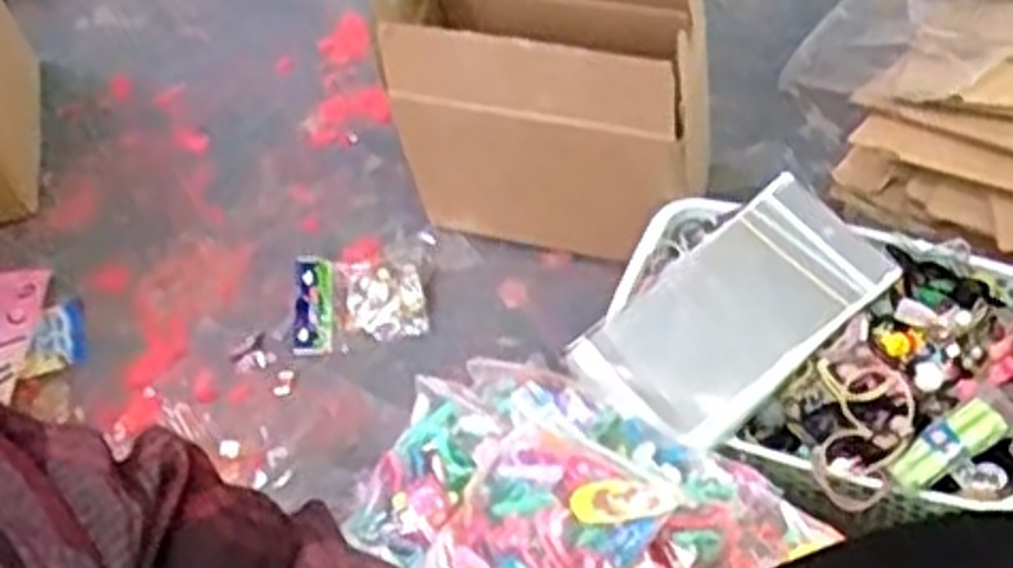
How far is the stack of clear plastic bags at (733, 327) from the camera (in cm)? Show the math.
Opposite edges: (620, 409), (832, 211)
Real size ≈ 19.2 cm
Size in the image = √((832 - 620)² + (409 - 211)²) = 290 px
Focal length ≈ 1230 px
Distance = focal length × real size / size in the image = 1230 × 19.2 / 290 = 81.4 cm
